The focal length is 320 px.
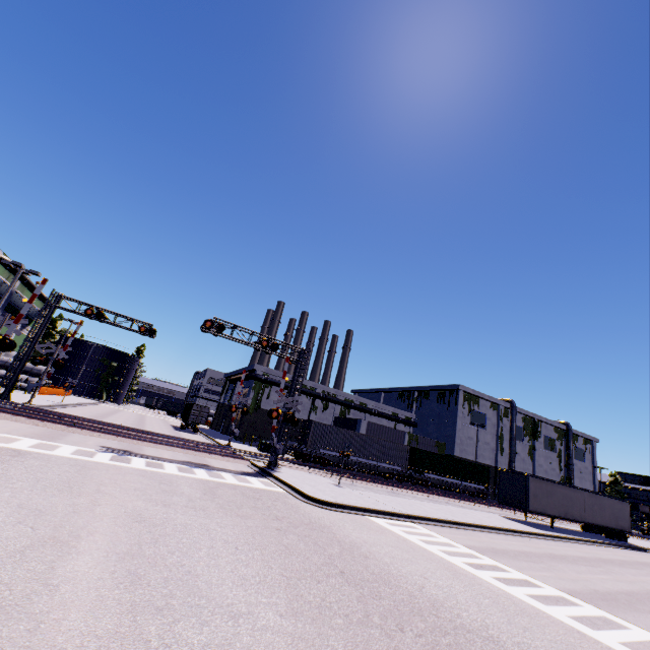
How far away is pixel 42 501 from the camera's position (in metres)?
7.45

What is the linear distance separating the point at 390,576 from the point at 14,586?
24.0 feet

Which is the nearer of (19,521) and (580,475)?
(19,521)

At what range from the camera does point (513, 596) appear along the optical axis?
8.63 metres

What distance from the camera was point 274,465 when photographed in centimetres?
2297

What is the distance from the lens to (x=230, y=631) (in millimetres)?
4453

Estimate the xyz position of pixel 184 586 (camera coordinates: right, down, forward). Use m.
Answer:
(-2.29, 4.27, 5.30)

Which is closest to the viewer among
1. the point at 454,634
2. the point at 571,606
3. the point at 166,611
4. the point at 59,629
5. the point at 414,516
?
the point at 59,629

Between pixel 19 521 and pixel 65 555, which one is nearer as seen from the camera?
pixel 65 555

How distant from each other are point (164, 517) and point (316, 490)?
1024 centimetres

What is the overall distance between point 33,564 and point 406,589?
7.16 meters

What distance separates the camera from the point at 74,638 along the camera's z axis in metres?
3.68

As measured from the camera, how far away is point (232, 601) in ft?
17.0

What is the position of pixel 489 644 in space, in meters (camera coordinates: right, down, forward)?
(2.92, 5.69, 5.79)

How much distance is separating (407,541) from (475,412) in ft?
157

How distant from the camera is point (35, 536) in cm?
575

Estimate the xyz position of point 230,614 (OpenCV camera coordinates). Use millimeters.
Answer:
(-1410, 4304, 4824)

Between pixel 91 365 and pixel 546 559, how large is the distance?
8825 cm

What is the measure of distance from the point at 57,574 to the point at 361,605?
5060 mm

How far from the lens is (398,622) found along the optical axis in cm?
582

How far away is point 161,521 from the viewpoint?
798 cm

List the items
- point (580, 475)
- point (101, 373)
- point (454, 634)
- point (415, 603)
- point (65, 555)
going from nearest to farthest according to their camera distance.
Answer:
point (65, 555) → point (454, 634) → point (415, 603) → point (580, 475) → point (101, 373)

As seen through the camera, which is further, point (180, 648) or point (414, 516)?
point (414, 516)
